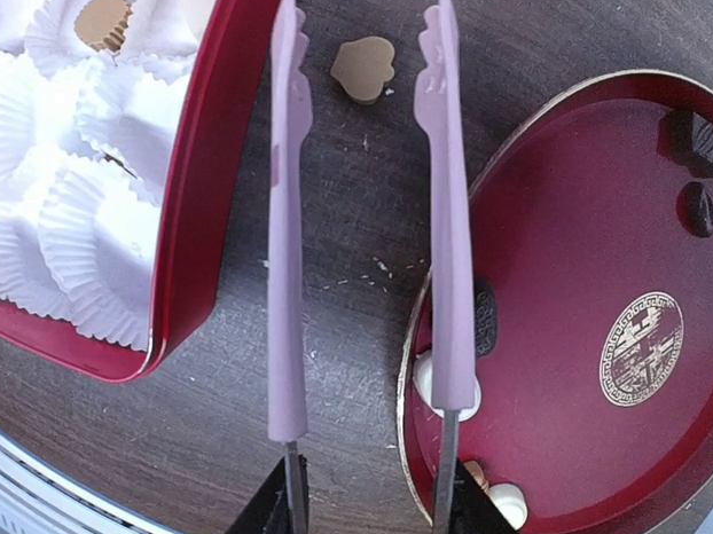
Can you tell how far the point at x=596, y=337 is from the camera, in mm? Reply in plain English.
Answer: The point at x=596, y=337 sits about 173 mm away.
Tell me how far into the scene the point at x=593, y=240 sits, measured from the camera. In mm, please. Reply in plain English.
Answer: Somewhere near 165 mm.
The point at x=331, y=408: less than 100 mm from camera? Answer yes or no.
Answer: no
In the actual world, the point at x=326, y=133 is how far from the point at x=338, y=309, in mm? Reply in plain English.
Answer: It comes to 75 mm.
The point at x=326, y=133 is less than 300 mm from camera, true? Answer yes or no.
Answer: yes
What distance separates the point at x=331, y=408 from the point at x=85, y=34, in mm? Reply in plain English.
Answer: Just about 209 mm.
